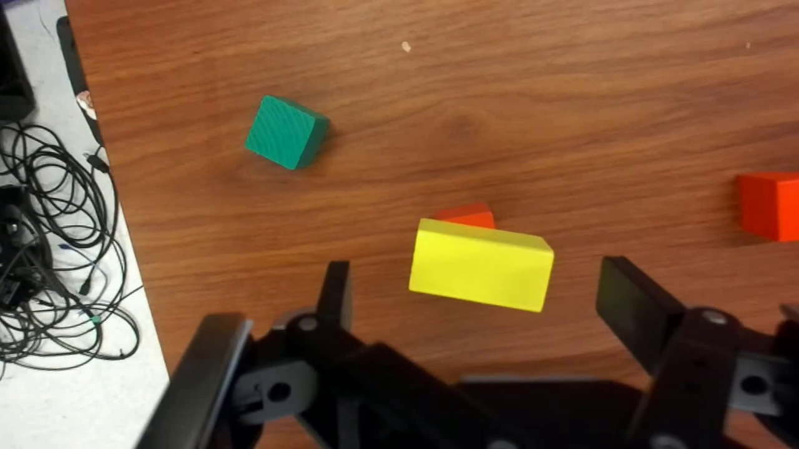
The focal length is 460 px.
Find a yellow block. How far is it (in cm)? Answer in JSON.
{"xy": [482, 265], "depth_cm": 20.2}
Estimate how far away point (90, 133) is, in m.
1.135
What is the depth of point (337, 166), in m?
0.271
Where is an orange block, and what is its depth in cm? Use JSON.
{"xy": [758, 205], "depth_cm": 22.8}
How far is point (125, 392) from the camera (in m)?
1.300
